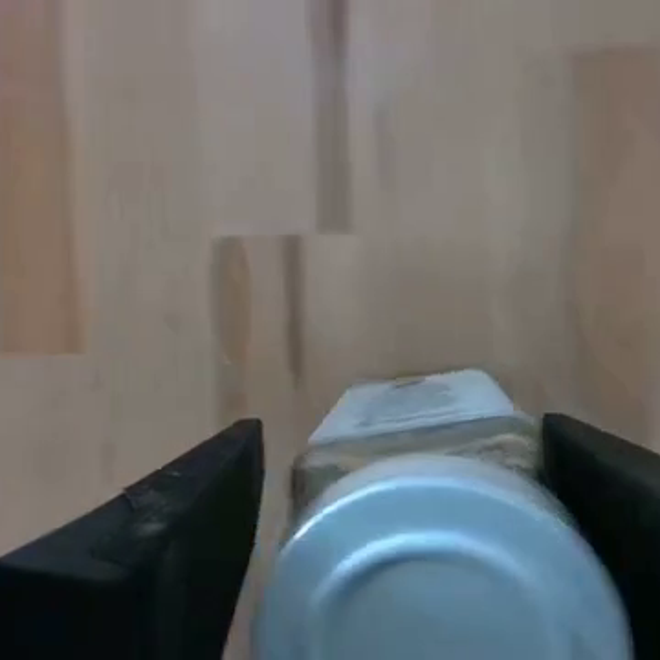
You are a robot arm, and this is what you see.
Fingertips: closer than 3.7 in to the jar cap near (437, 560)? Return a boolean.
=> true
